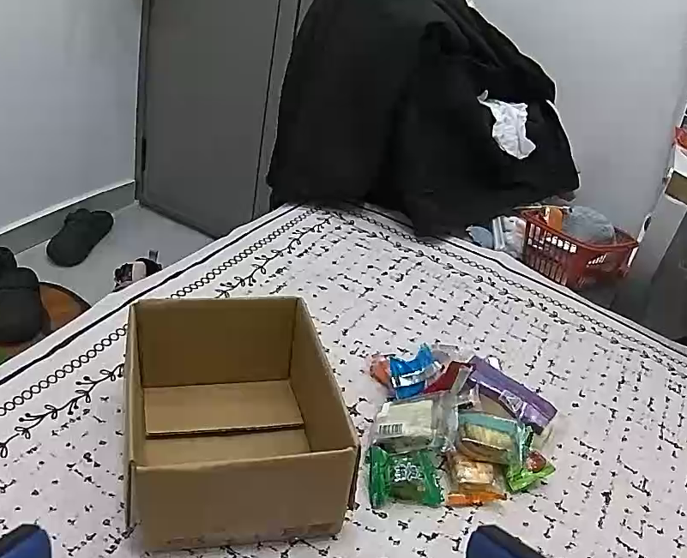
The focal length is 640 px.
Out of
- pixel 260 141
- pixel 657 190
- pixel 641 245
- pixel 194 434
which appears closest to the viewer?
pixel 194 434

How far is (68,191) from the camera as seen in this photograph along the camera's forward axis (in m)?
1.62

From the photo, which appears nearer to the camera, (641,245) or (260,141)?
(641,245)

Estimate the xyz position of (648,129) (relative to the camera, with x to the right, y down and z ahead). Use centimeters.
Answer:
(57.9, -29.6, 108.8)

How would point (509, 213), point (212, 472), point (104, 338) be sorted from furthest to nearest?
1. point (509, 213)
2. point (104, 338)
3. point (212, 472)

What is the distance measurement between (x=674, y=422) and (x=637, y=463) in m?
0.10

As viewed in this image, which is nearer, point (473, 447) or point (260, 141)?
point (473, 447)

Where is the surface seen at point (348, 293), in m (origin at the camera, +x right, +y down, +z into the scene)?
(0.006, 0.017, 0.737)

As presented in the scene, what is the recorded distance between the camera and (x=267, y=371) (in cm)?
58.4

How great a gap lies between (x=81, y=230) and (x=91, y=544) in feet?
4.30

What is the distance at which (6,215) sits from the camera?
4.775 ft

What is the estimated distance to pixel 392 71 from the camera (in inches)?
31.79

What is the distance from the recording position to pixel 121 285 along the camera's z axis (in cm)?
128.3

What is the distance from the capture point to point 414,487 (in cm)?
47.6

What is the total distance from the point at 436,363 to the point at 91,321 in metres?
0.35

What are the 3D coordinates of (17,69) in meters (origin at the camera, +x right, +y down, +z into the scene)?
(-0.746, -0.526, 1.318)

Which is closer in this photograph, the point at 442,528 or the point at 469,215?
the point at 442,528

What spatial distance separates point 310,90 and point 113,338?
48.2 centimetres

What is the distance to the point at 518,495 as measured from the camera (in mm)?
502

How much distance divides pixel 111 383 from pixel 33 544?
0.46 m

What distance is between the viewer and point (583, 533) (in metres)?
0.47

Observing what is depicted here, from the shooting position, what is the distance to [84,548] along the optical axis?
398mm

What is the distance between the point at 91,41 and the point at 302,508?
1464 mm
